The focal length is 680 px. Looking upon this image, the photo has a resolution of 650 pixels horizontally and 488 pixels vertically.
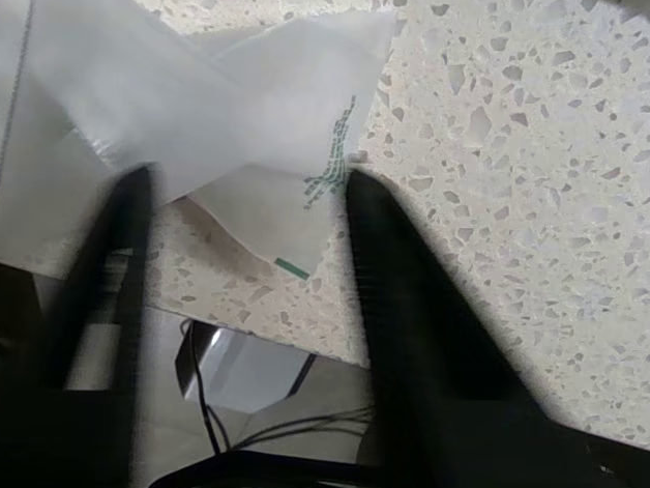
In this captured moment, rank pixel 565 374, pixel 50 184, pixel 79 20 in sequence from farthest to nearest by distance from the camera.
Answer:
pixel 565 374, pixel 50 184, pixel 79 20

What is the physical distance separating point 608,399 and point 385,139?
0.120 m

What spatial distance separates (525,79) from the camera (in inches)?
6.68

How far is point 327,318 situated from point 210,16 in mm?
94

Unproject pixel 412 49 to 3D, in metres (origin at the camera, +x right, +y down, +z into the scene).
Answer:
(0.019, -0.046, 0.162)

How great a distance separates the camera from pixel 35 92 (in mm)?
152

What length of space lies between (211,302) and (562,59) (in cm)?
10.9

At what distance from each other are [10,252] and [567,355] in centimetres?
16.8

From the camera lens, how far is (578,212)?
0.192 m

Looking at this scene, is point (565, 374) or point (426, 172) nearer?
point (426, 172)

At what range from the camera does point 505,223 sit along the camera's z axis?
19.1cm

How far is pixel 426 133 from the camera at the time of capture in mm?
174

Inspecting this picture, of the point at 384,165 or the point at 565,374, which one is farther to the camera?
the point at 565,374

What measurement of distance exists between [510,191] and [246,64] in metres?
0.080

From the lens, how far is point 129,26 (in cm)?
13.8

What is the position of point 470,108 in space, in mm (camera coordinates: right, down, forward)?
(34, -33, 171)

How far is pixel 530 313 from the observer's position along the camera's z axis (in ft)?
0.688

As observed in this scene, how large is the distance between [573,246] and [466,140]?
4.7 cm

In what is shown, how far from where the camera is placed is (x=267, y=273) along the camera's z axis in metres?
0.190

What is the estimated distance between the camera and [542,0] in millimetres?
160

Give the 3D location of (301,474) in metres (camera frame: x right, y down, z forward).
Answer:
(-0.011, 0.099, 0.297)

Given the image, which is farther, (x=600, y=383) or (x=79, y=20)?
(x=600, y=383)

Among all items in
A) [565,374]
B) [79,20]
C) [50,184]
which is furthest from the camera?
[565,374]
